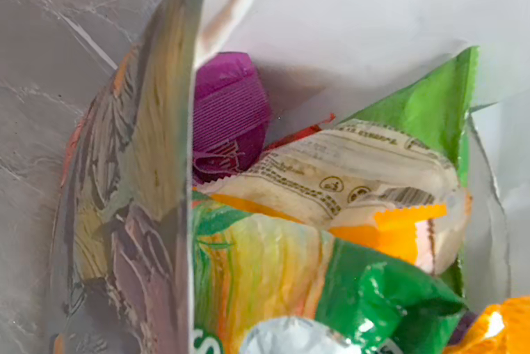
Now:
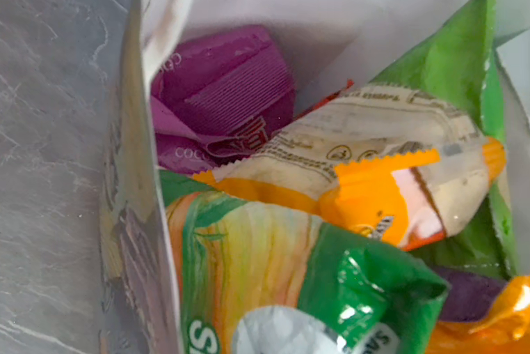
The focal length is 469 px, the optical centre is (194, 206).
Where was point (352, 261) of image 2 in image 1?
moved
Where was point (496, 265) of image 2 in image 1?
out of view
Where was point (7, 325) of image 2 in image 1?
hidden
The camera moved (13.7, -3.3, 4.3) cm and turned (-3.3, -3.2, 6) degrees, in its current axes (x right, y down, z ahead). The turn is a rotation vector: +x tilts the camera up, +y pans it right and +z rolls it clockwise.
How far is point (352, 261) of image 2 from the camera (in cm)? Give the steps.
Same point in image 1: it moved, so can't triangulate
Estimated depth ≈ 10.4 cm
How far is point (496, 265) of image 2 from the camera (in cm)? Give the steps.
Same point in image 1: out of view, so can't triangulate
Estimated depth ≈ 15.5 cm
